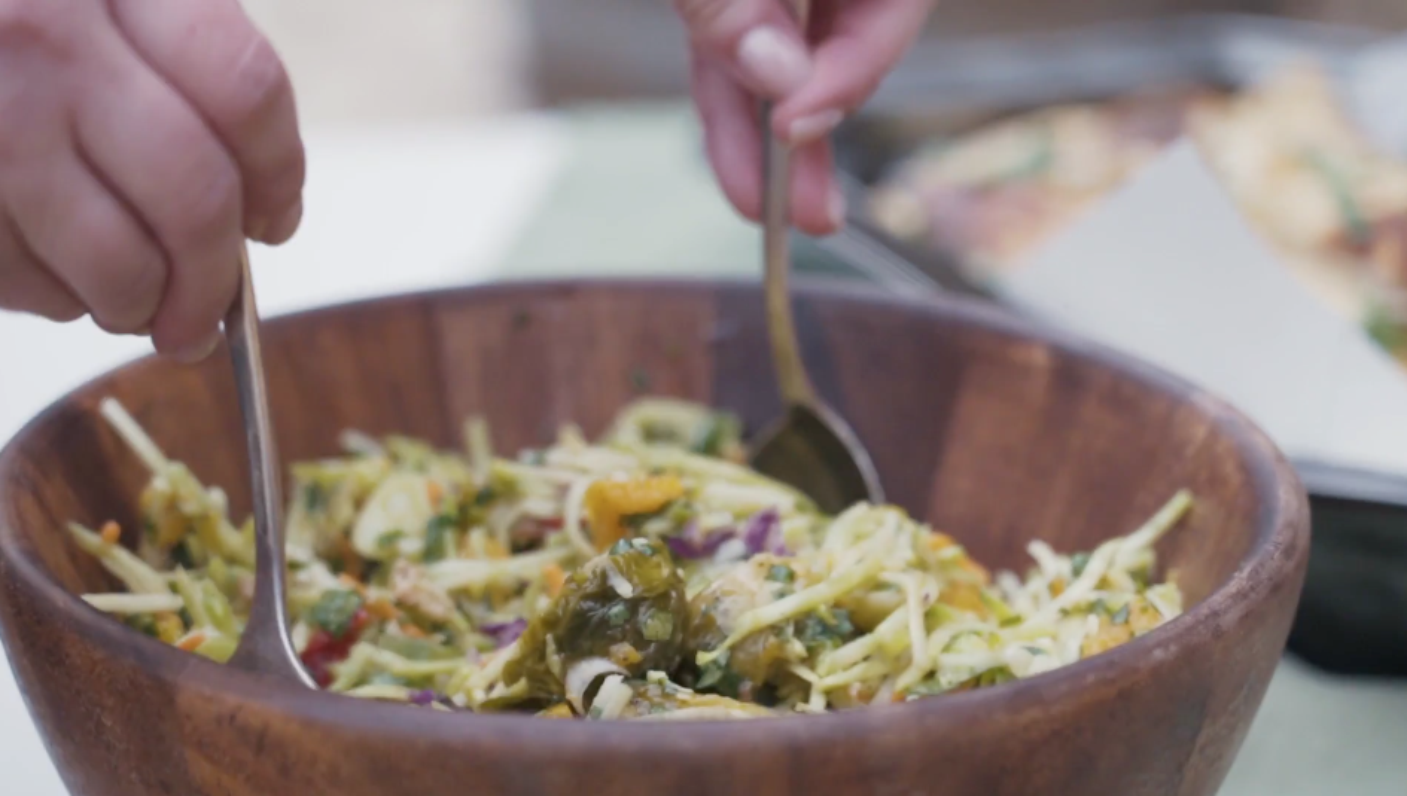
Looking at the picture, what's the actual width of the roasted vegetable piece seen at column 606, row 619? 2.5 cm
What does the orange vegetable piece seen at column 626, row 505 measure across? 1.4 cm
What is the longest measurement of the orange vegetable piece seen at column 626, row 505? 2.3 cm
